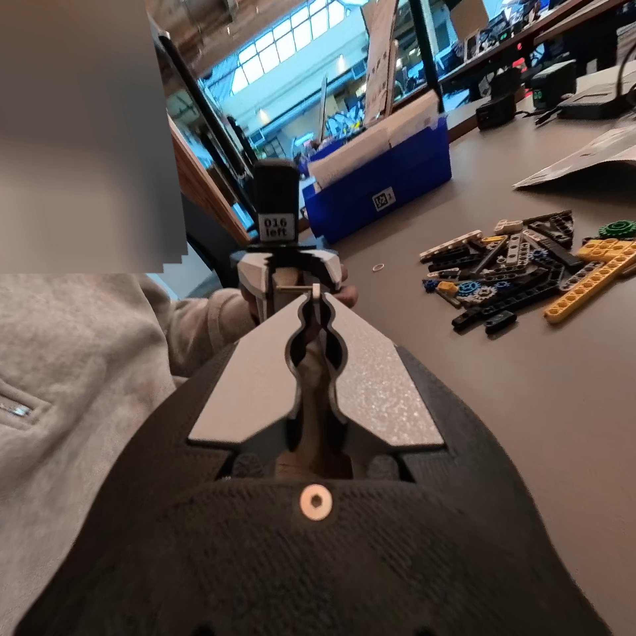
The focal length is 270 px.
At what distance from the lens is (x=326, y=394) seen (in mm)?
247

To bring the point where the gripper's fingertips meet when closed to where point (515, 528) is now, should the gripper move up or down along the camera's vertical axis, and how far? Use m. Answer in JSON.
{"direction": "down", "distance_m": 0.054}

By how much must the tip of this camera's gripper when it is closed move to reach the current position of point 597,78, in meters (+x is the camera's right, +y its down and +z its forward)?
(0.564, -0.469, 0.386)

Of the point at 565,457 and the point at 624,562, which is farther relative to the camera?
the point at 565,457

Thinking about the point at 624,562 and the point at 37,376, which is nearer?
the point at 624,562

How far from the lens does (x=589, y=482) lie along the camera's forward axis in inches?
4.72

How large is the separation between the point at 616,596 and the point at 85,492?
0.248m

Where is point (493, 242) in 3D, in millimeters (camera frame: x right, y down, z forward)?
(182, -78, 277)

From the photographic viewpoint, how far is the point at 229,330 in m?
0.323

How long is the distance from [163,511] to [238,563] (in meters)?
0.017

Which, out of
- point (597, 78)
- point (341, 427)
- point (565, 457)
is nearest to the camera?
point (341, 427)

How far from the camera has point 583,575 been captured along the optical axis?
0.102m

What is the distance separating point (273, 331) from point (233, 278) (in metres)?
1.108

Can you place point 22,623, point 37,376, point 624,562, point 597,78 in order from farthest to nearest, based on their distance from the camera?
point 597,78 > point 37,376 > point 624,562 > point 22,623

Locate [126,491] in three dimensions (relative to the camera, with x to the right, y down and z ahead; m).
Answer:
(-0.039, 0.036, 0.055)

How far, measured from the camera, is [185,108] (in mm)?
4934

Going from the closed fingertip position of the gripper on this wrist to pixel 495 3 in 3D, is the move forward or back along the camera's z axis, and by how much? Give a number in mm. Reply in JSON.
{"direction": "forward", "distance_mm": 4776}

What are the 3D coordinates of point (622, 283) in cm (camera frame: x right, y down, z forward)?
(21.0, -2.4, 18.4)

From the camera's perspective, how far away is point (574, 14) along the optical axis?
1524 millimetres

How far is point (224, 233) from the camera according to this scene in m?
1.370

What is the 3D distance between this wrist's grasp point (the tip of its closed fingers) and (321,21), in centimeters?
705.6

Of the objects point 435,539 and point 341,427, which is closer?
point 435,539

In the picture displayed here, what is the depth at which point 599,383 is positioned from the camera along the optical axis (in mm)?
147

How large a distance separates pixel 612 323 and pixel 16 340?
0.366 meters

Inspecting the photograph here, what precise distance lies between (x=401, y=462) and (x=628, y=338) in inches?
7.47

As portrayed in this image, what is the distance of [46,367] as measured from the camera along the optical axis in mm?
166
